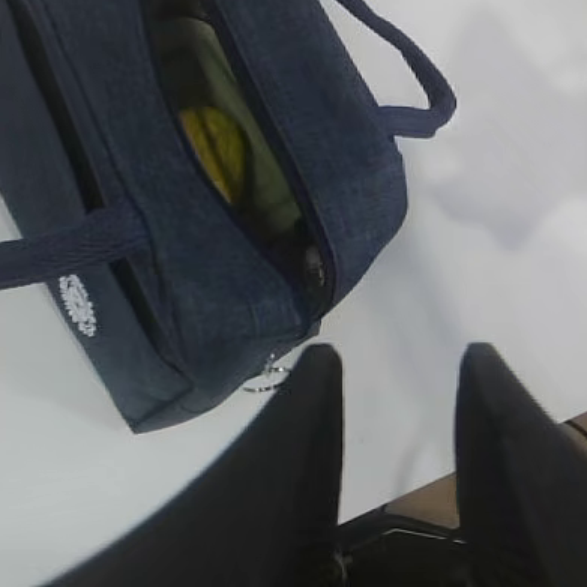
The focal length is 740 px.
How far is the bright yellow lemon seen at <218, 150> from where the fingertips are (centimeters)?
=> 26.2 cm, roughly.
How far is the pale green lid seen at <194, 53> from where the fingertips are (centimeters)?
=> 31.2 cm, roughly.
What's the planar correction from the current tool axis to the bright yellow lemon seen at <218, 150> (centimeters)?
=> It's 8.7 cm to the left and 3.0 cm down in the gripper's frame.
